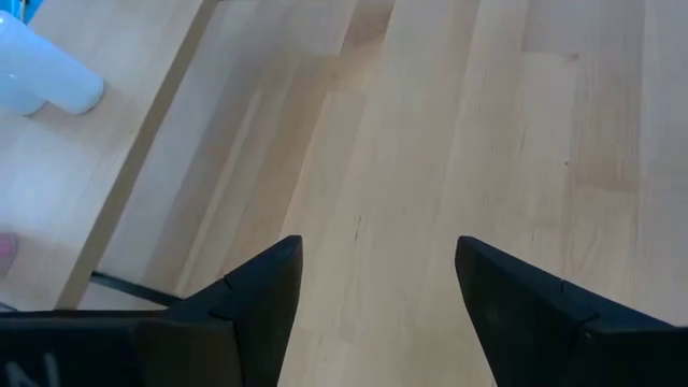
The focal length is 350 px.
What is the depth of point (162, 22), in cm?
25.9
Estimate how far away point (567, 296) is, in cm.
6.9
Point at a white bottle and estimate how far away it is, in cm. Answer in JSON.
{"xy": [48, 73], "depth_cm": 21.9}
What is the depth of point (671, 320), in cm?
22.8
